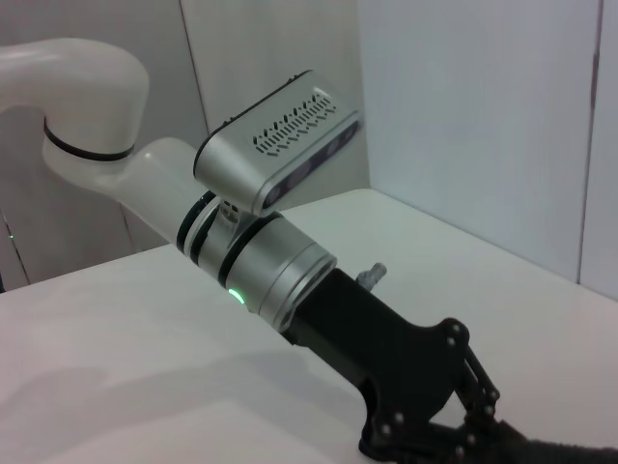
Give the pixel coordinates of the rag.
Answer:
[564,452]

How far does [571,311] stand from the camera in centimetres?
55.4

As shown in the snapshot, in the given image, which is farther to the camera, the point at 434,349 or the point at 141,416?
the point at 141,416

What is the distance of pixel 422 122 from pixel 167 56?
1.413m

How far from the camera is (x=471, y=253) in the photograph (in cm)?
67.8

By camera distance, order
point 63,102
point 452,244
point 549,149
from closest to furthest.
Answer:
point 63,102 → point 549,149 → point 452,244

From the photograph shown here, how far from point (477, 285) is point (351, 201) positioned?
293 millimetres

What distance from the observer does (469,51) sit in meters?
0.637

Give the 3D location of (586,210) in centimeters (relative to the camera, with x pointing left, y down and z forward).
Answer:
(-25.7, -2.3, 55.7)

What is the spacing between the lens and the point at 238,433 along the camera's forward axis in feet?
1.482

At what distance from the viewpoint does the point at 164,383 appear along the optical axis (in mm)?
519

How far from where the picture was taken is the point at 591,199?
1.802ft

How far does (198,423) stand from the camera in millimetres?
466

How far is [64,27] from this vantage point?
1.761 m

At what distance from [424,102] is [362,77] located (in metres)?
0.143

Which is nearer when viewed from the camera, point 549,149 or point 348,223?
point 549,149

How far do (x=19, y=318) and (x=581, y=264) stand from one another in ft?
1.952

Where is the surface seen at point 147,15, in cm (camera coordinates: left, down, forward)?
(52.8, -68.8, 185.9)
